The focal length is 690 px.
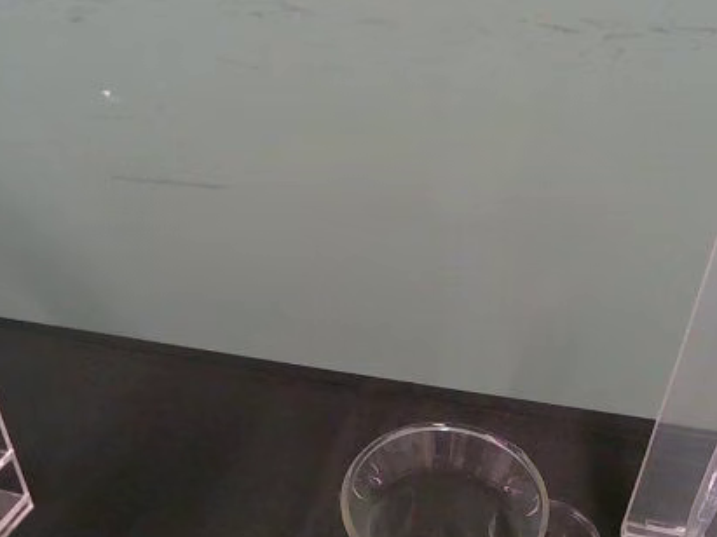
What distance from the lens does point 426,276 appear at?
2.252 ft

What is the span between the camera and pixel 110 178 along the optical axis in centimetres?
71.2

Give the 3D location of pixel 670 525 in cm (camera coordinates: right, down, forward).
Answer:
(14.6, 12.1, 30.9)

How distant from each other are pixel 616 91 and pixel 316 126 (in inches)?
10.25

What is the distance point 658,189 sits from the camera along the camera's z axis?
1.876 feet

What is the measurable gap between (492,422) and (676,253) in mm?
326

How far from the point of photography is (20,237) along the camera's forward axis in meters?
0.783

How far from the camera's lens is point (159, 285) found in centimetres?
77.6

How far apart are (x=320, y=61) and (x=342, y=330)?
11.49 inches

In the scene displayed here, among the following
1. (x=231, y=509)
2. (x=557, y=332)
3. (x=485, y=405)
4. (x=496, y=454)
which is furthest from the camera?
(x=557, y=332)

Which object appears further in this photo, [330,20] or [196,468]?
[330,20]

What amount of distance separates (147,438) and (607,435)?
247 millimetres

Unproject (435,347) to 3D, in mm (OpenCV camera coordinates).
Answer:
(83, 85, 736)

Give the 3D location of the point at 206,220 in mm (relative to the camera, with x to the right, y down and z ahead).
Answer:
(-153, -49, 713)

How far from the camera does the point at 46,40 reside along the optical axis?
64.8 centimetres

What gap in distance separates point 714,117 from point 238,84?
0.405 m

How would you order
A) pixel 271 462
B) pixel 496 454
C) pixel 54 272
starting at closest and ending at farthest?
pixel 496 454
pixel 271 462
pixel 54 272

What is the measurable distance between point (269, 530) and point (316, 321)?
1.443 ft

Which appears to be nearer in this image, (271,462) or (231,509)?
(231,509)

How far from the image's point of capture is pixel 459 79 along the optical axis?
0.567 m

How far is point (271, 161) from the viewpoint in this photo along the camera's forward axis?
2.159 feet

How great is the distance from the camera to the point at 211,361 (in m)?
0.415

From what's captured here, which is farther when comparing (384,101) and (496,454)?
(384,101)
